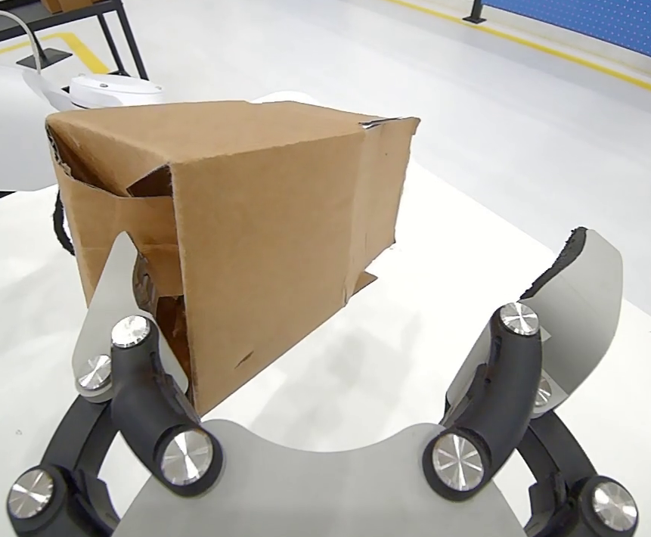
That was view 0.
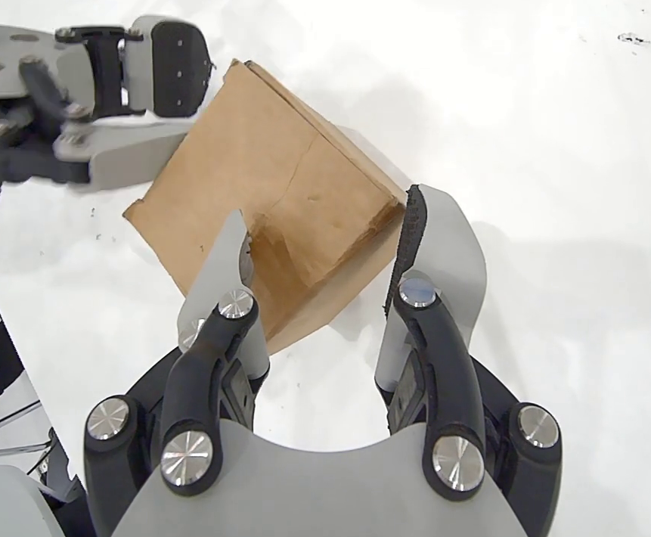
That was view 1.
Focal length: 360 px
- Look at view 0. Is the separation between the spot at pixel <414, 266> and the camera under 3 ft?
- yes
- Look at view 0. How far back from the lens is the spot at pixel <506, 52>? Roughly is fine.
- 7 ft
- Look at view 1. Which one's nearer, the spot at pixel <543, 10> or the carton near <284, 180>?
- the carton near <284, 180>
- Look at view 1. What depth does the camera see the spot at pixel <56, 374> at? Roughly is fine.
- 1 ft
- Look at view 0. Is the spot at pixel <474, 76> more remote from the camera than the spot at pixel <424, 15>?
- no
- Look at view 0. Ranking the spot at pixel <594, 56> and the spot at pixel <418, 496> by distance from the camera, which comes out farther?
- the spot at pixel <594, 56>
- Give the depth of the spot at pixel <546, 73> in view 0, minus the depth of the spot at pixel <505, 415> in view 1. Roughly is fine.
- 6 ft
